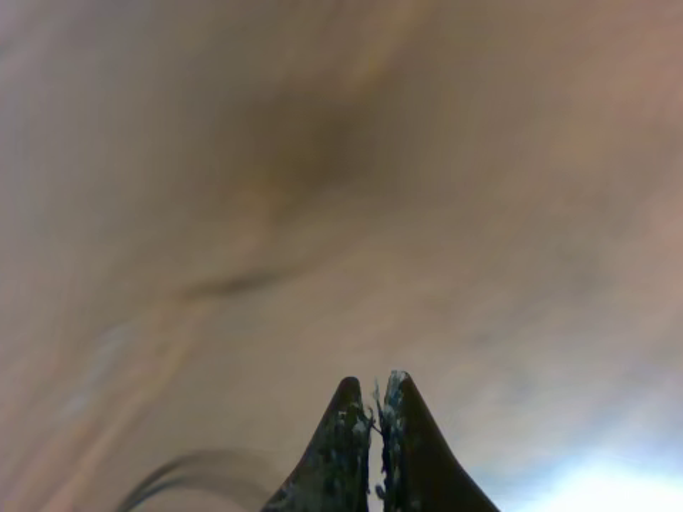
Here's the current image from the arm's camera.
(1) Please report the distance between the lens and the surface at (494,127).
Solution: approx. 26.7 cm
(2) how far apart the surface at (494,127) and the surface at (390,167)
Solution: approx. 6.5 cm
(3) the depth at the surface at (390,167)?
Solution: approx. 28.1 cm
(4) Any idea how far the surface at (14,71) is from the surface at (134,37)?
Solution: approx. 10.5 cm
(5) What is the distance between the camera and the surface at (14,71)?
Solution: approx. 36.4 cm
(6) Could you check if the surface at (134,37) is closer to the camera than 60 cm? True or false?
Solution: true
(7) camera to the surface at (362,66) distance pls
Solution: approx. 29.3 cm
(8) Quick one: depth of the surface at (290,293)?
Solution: approx. 28.9 cm
